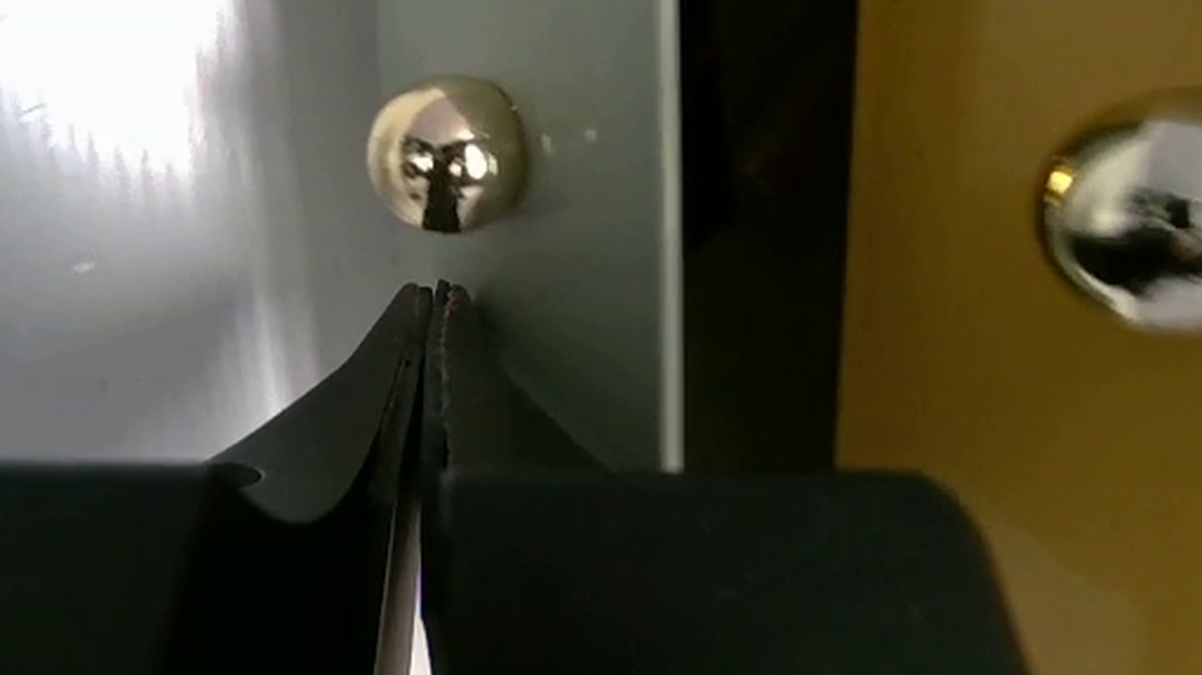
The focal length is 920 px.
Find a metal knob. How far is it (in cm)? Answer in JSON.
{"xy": [448, 154], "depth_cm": 12.4}
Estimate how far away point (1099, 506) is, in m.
0.091
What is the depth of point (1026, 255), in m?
0.090
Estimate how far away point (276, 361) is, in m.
0.186
